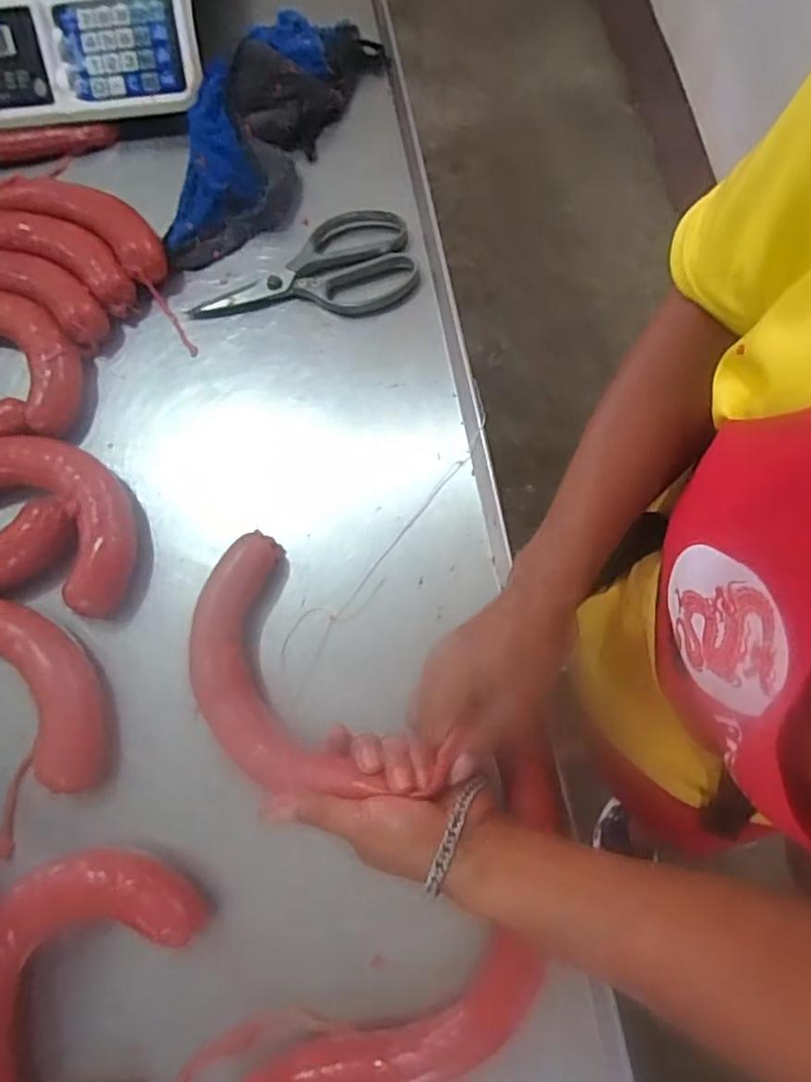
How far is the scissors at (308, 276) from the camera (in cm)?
57.3
